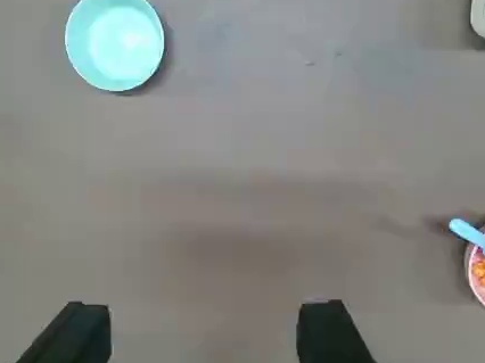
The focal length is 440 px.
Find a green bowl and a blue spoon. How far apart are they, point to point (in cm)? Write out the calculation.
Green bowl: at (115, 38), depth: about 56.3 cm
Blue spoon: at (471, 237), depth: about 51.8 cm
Offset across the image: about 50.0 cm
Depth offset = 56.3 - 51.8 = 4.5 cm
Distance = sqrt(offset across the image^2 + depth offset^2) = sqrt(50.0^2 + 4.5^2) = 50.2 cm
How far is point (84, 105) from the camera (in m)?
0.582
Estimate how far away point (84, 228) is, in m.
0.611
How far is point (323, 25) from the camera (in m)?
0.556
